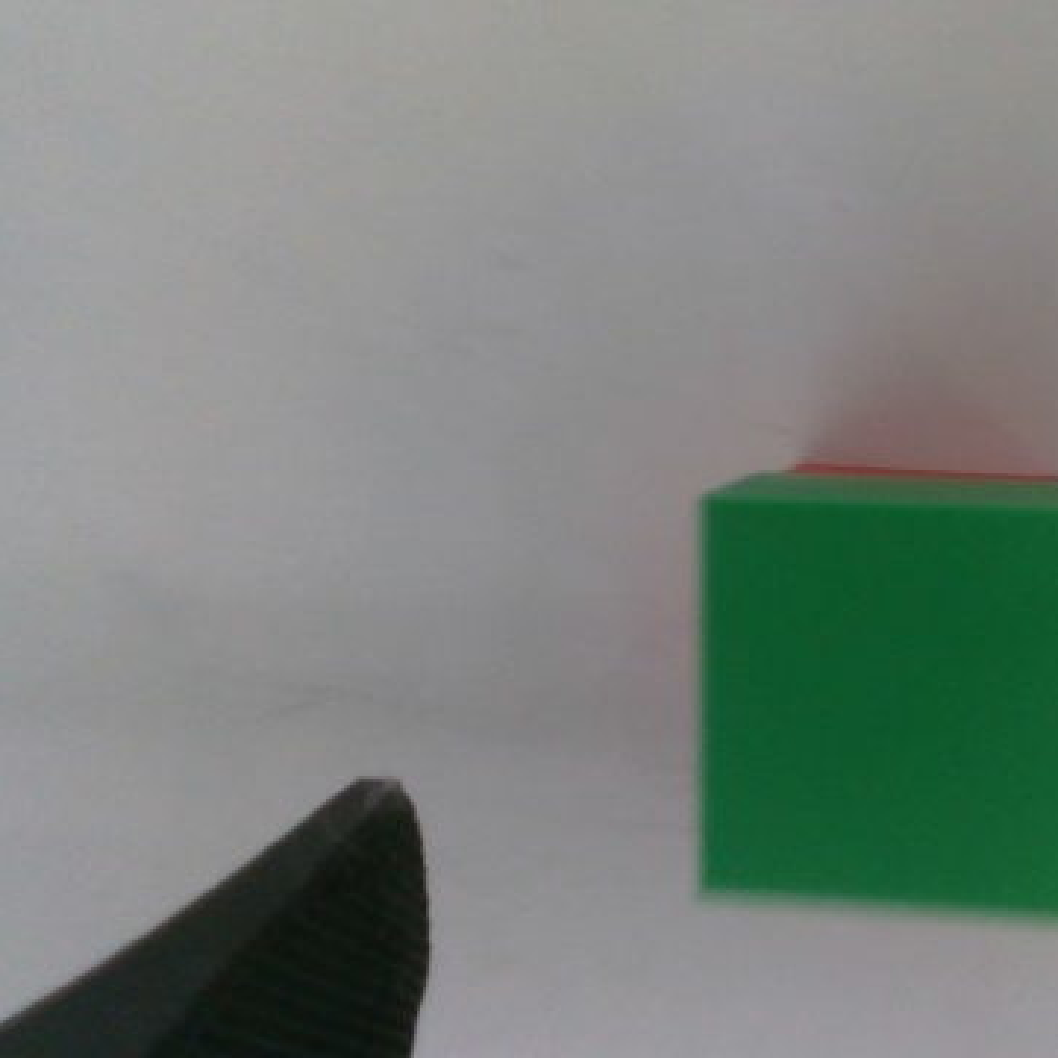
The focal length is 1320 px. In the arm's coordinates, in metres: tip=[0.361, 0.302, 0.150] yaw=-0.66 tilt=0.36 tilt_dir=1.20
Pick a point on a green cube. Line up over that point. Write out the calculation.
Green cube: at (912, 692)
Spot straight below the gripper: (826, 829)
Error right in the image ≈ 0.010 m
Error up in the image ≈ 0.015 m
Image right, in the arm's axes = (cos(yaw), sin(yaw)) = (cos(-0.66), sin(-0.66)) = (0.790, -0.613)
Image up, in the arm's axes = (-sin(yaw), cos(yaw)) = (0.613, 0.790)
Move = error right × image right + error up × image up = 0.010 × (0.790, -0.613) + 0.015 × (0.613, 0.790) = (0.017, 0.006) m
Target = tip + move = (0.361, 0.302) + (0.017, 0.006) = (0.378, 0.308) m
Length of the move = √(0.017² + 0.006²) = 0.018 m
Lined up to begin with (within 0.02 m)? 0.018 < 0.02, so yes
